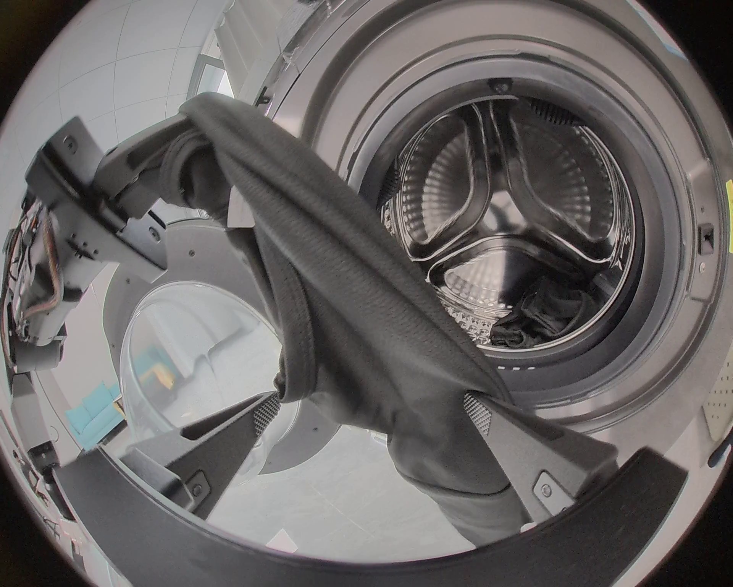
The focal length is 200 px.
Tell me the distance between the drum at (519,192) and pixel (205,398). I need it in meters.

about 0.627 m

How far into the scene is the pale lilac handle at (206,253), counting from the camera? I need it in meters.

not visible

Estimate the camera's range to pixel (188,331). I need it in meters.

about 0.209 m

